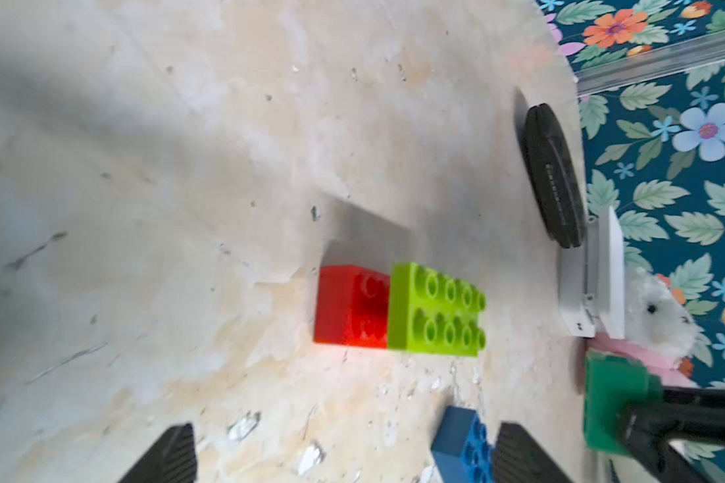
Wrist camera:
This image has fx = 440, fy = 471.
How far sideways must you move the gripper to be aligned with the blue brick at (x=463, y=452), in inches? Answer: 2.4 to the right
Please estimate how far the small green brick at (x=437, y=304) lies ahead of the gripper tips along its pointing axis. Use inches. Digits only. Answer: 3.2
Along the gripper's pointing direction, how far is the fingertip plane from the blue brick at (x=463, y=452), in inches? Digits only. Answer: 3.8
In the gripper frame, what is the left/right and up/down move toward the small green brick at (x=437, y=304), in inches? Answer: 1.4 to the right, 1.2 down
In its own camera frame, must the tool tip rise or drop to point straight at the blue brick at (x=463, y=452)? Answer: down
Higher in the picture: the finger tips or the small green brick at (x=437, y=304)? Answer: the small green brick at (x=437, y=304)
